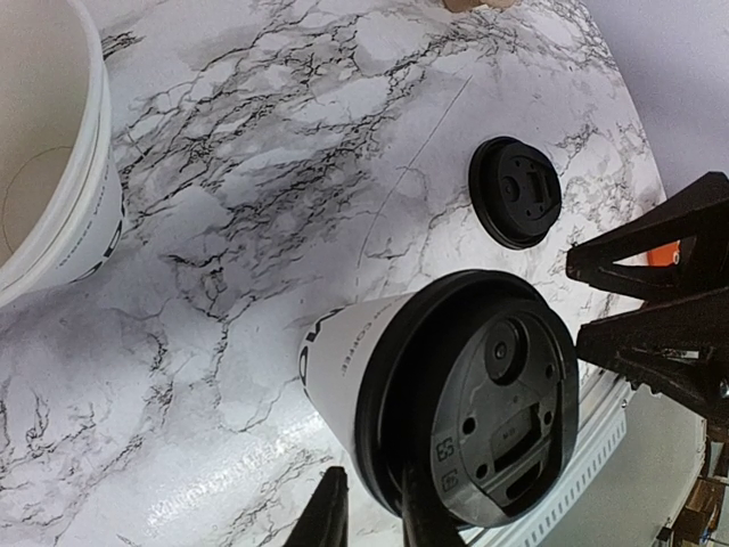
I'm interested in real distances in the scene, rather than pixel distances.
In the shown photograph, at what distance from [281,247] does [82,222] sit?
0.413ft

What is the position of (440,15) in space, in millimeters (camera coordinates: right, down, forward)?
(57, -220, 264)

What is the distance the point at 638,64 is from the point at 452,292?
0.57 meters

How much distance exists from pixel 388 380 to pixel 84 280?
0.532 feet

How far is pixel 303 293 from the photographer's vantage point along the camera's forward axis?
208mm

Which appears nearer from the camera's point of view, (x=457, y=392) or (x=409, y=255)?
(x=457, y=392)

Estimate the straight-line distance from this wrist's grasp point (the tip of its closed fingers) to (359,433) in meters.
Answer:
0.01

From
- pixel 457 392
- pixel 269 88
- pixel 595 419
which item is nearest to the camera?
pixel 457 392

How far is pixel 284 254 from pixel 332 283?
0.03 meters

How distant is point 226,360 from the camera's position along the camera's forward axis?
0.19m

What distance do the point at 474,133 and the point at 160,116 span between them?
0.21 meters

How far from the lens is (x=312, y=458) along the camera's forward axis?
205mm

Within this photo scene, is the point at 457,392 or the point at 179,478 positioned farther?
the point at 179,478

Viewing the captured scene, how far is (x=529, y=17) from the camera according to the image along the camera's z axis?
0.32 meters

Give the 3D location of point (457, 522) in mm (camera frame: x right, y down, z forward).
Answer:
(24, 68, 93)

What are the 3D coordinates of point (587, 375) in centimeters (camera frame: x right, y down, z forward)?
(20.9, 9.1, 32.5)

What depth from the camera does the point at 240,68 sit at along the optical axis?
19.5 centimetres

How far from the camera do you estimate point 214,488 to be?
0.18 metres

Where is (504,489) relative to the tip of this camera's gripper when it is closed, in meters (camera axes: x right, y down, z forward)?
(0.040, 0.011, 0.009)

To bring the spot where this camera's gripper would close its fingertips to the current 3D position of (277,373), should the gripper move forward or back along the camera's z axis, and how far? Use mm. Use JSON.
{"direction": "forward", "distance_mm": 107}

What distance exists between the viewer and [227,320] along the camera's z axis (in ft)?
0.62

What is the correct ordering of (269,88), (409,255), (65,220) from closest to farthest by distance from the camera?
(65,220) → (269,88) → (409,255)

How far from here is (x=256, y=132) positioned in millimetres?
199

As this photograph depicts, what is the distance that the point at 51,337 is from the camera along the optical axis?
147 mm

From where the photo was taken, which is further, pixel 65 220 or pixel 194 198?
pixel 194 198

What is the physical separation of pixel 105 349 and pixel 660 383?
0.24m

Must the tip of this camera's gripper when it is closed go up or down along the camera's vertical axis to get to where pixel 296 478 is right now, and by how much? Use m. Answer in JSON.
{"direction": "down", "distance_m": 0.061}
